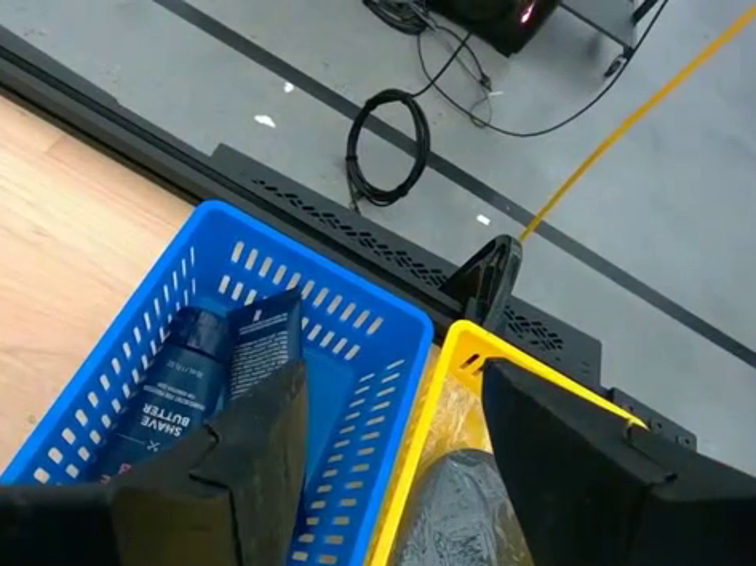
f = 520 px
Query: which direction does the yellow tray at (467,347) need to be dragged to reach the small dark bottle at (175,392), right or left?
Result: left
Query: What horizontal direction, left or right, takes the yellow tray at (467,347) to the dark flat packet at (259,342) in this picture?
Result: left
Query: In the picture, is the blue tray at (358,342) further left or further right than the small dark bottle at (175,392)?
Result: right
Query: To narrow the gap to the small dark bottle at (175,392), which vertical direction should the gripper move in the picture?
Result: down
